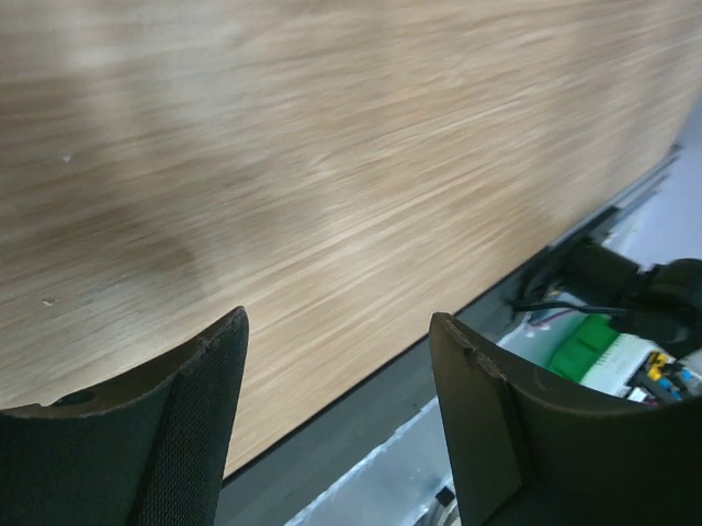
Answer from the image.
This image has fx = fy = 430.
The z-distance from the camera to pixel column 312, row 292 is 7.7in.
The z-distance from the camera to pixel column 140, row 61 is 4.0in.
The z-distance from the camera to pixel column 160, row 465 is 3.0in.
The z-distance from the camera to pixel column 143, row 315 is 5.5in.
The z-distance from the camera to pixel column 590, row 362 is 30.6in.
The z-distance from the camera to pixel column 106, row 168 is 4.3in.
